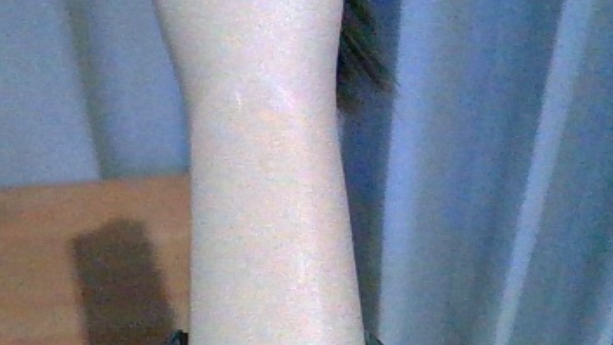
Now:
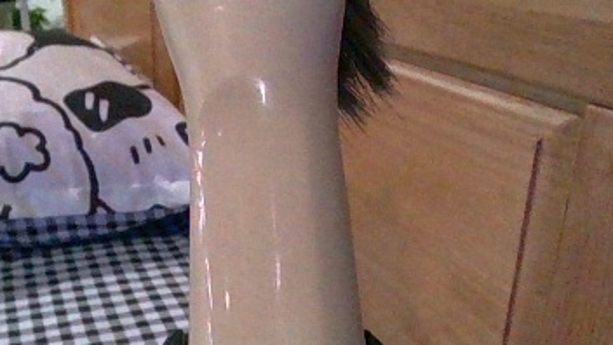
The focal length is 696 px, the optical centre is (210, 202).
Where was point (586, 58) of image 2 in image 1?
out of view
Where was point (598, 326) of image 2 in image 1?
out of view
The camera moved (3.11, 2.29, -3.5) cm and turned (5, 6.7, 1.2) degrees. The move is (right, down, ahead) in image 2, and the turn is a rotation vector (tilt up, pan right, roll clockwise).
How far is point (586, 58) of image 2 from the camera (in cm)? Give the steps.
Match in image 1: out of view, so can't triangulate
Depth ~ 32.7 cm
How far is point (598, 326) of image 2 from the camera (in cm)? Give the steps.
Match in image 1: out of view, so can't triangulate
Depth ~ 33.6 cm
